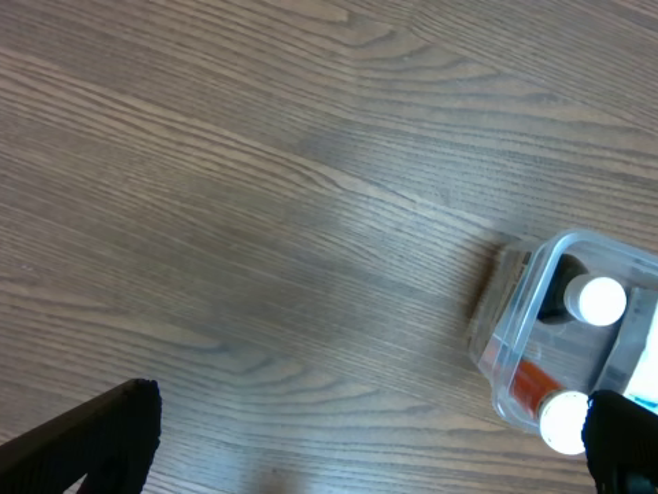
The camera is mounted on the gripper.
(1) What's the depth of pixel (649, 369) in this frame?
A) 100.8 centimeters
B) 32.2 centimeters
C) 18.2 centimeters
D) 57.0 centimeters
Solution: B
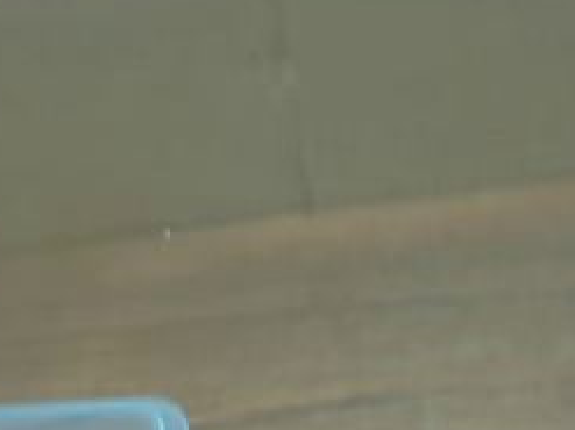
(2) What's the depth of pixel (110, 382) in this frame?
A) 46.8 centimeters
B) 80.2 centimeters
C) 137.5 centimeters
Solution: A
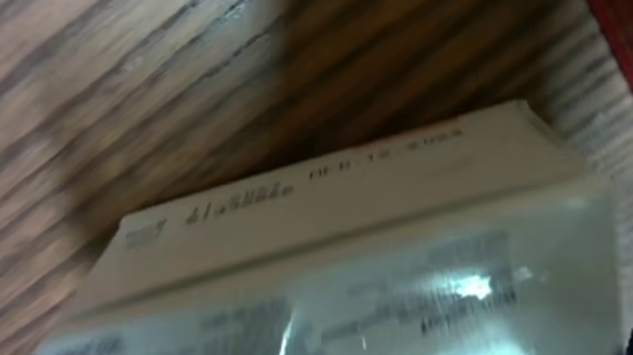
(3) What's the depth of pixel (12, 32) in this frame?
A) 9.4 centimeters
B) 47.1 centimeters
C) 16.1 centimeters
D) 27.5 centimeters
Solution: A
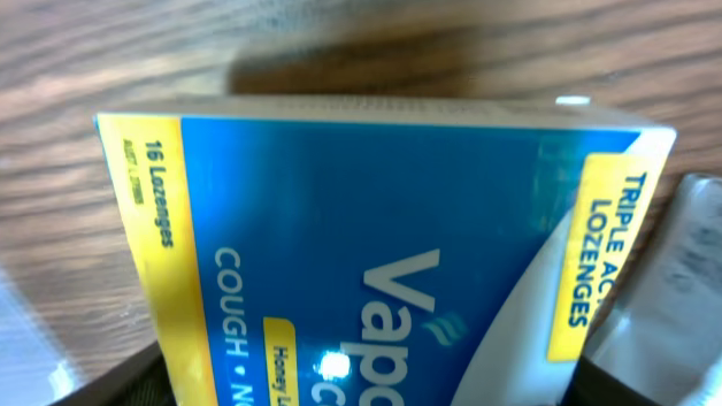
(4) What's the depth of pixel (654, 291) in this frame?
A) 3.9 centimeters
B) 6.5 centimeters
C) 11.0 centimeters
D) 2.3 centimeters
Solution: C
